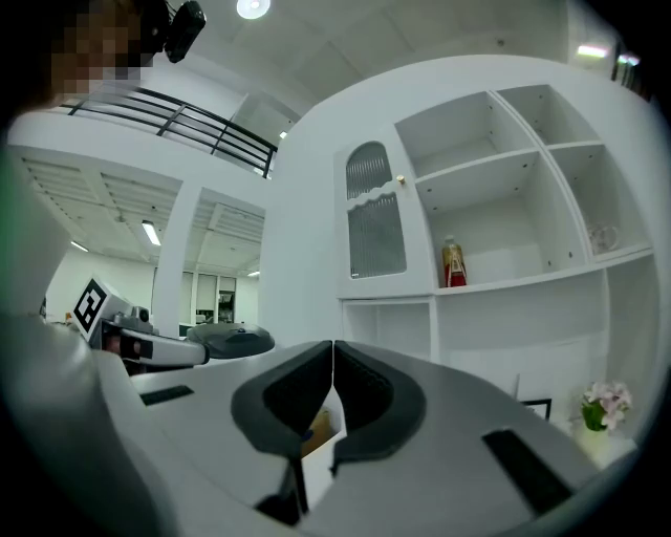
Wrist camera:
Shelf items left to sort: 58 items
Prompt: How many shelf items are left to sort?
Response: 58 items.

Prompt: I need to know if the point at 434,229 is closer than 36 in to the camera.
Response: Yes.

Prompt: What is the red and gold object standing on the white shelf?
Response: A bottle.

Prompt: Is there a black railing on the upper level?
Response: Yes, a black railing runs along the upper level.

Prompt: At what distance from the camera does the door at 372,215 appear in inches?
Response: Around 18.9 in.

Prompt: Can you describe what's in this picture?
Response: A fisheye view past a gripper's dark jaws shows a white shelving unit with a glass-paned cabinet door, a few items on its shelves and some flowers, with a bright room and an upper-level railing to the left.

